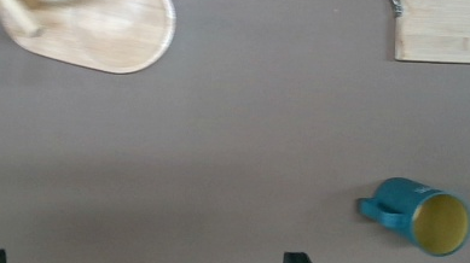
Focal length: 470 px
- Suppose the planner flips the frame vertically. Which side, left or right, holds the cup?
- right
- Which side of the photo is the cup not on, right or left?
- left
